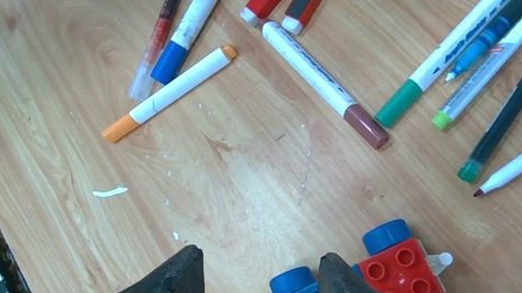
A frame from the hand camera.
Teleop here — fingers closer to the blue-and-red block at (399, 269) or the small blue pen cap at (172, 56)?
The blue-and-red block.

how far till the fingertips are even with the orange cap at (115, 132)
Answer in mm.
189 millimeters.

What side-to-side motion aligns the claw with the orange cap at (115, 132), in mm?
Left by 120 millimeters.

